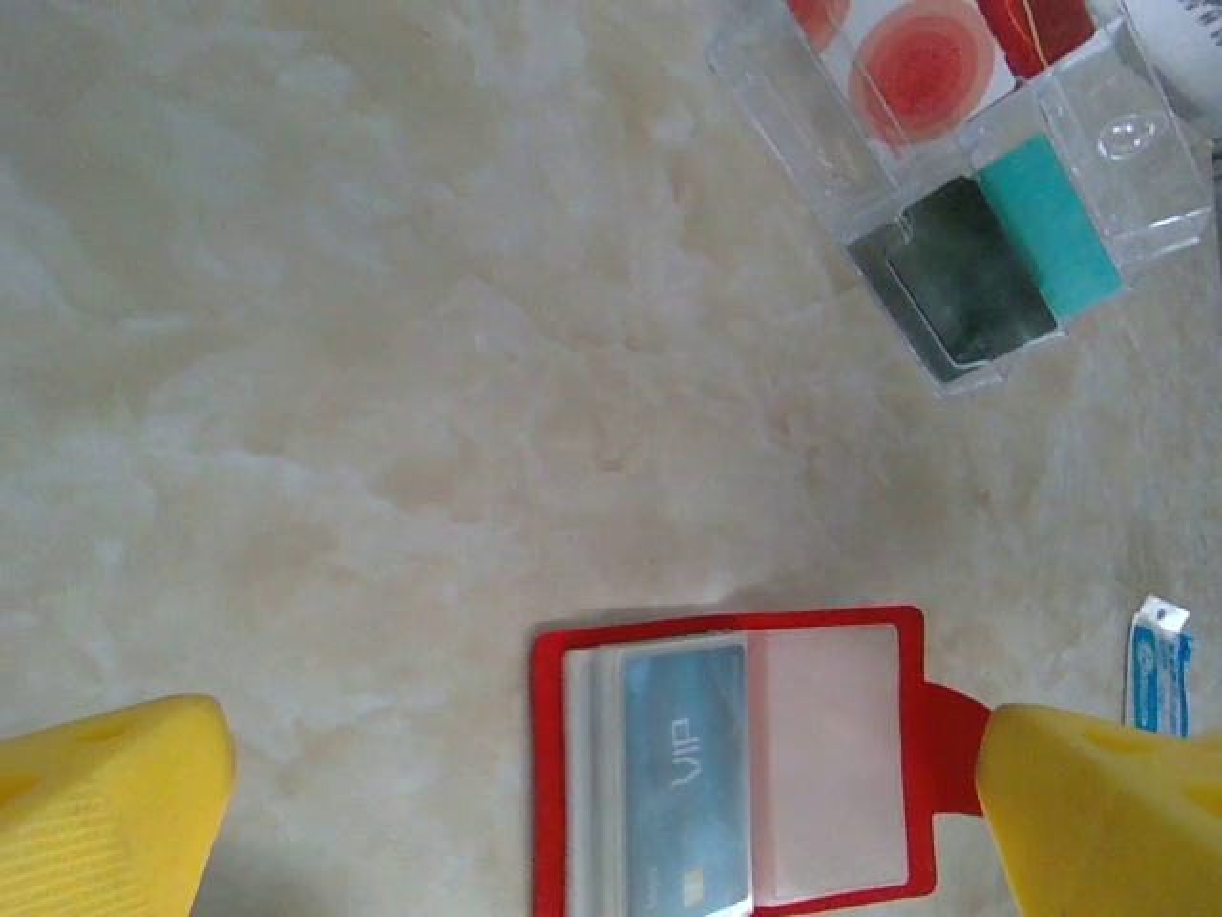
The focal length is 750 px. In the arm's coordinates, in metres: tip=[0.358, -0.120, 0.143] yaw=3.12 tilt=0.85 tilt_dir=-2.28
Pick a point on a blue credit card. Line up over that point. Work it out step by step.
Blue credit card: pixel (684, 711)
Where the gripper would land: (315, 656)
Gap right in the picture ~ 0.114 m
Gap up in the picture ~ -0.022 m
Picture right, in the arm's axes = (cos(yaw), sin(yaw)) = (cos(3.12), sin(3.12)) = (-1.000, 0.022)
Picture up, in the arm's axes = (-sin(yaw), cos(yaw)) = (-0.022, -1.000)
Move = gap right * picture right + gap up * picture up = 0.114 * (-1.000, 0.022) + (-0.022) * (-0.022, -1.000) = (-0.114, 0.025) m
Goal = tip + move = (0.358, -0.120) + (-0.114, 0.025) = (0.244, -0.095) m
Length of the move = sqrt((-0.114)**2 + 0.025**2) = 0.117 m
Lined up to begin with (within 0.02 m)? 0.117 >= 0.02, so no
